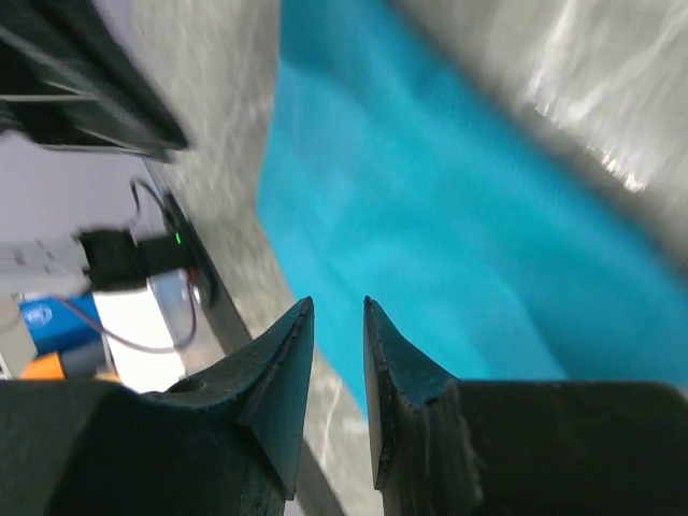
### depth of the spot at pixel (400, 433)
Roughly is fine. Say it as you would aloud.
Forty-seven millimetres.

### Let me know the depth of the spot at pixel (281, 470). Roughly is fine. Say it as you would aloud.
Ninety-four millimetres.

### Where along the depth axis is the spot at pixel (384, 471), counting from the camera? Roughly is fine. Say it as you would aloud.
Sixty-seven millimetres.

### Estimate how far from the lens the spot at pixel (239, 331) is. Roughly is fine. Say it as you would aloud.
Five hundred twenty-eight millimetres.

